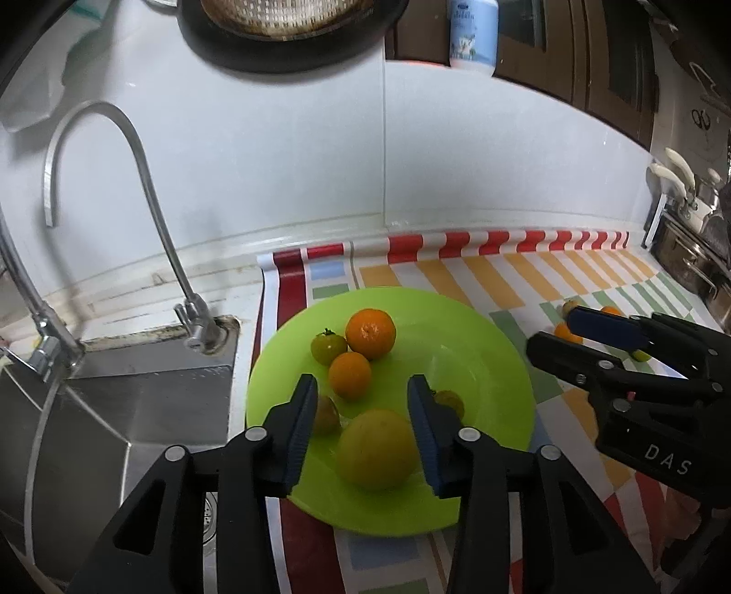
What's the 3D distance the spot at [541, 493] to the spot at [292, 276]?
32.7cm
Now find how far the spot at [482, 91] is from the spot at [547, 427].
35.8cm
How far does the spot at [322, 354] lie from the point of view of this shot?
21.9cm
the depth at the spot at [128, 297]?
29.9cm
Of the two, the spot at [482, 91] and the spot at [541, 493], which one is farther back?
the spot at [482, 91]
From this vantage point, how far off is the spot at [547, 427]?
17.9cm
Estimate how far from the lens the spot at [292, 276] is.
33.6cm
